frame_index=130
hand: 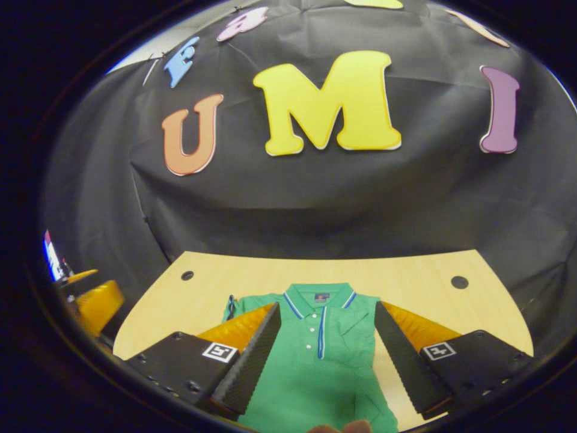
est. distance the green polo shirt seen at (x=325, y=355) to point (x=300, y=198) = 16.8 inches
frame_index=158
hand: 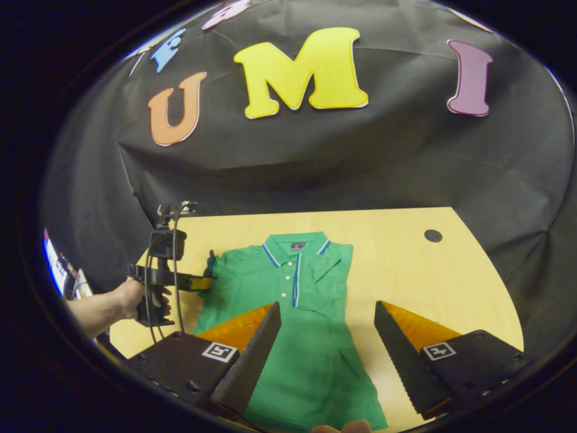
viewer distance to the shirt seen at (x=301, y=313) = 12.7 inches
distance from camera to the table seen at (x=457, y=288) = 10.4 inches
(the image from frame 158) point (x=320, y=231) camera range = 20.6 inches
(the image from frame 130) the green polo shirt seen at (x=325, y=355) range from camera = 10.3 inches
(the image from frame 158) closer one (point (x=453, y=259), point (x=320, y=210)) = point (x=453, y=259)
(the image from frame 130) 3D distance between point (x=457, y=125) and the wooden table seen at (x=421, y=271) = 17.2 inches
